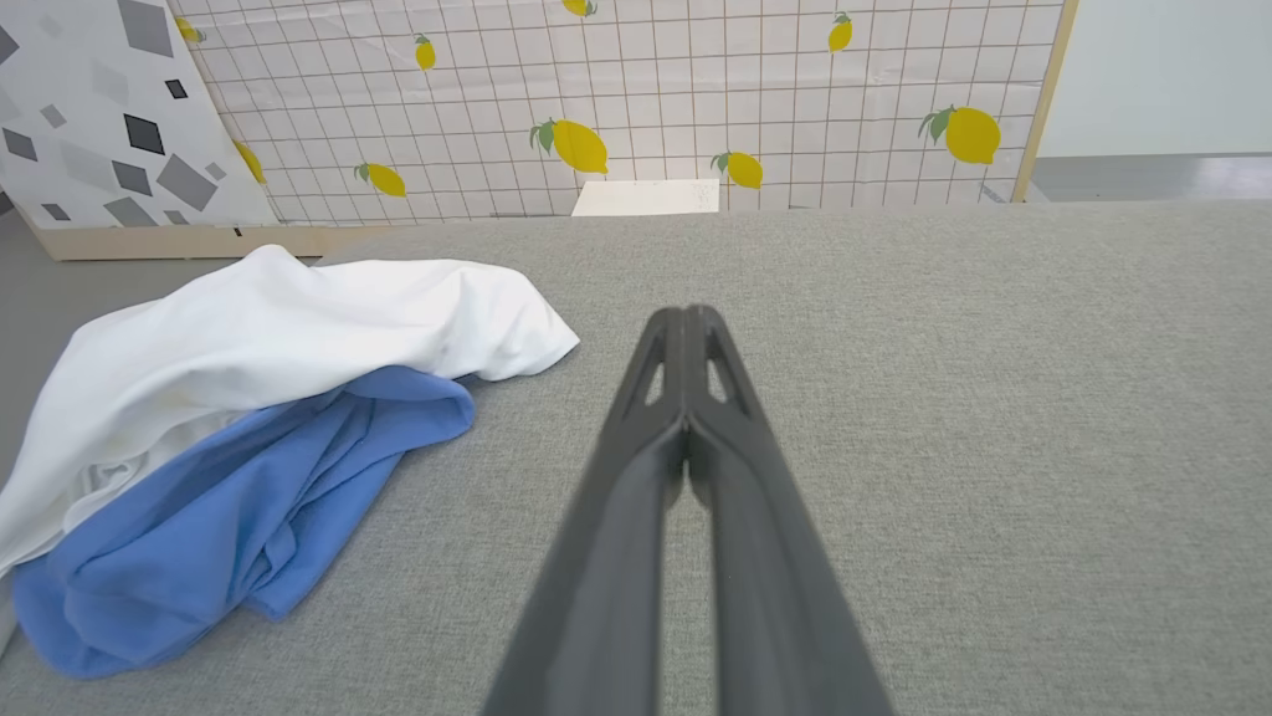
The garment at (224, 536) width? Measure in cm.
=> It's about 7.0 cm across.
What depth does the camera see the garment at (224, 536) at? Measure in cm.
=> It's roughly 20.8 cm from the lens.
